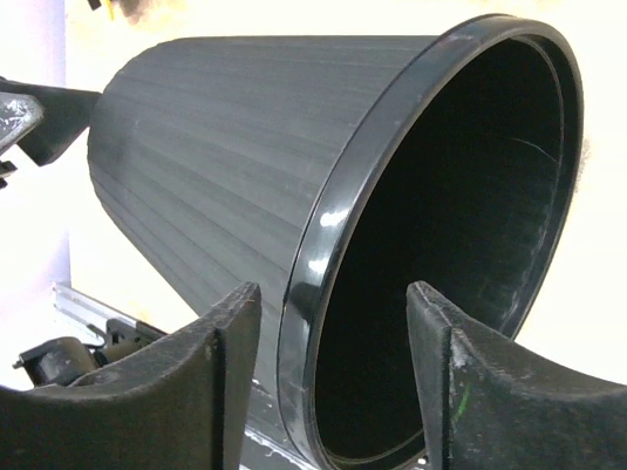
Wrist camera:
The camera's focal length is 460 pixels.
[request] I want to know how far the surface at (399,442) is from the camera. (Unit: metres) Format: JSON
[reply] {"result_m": 0.227}
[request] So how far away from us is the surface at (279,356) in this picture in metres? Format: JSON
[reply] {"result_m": 0.155}
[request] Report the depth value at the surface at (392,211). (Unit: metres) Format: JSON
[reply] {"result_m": 0.295}
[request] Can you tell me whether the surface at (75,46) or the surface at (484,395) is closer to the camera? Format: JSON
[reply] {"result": "surface at (484,395)"}
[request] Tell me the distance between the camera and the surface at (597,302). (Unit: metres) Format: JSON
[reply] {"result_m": 0.298}
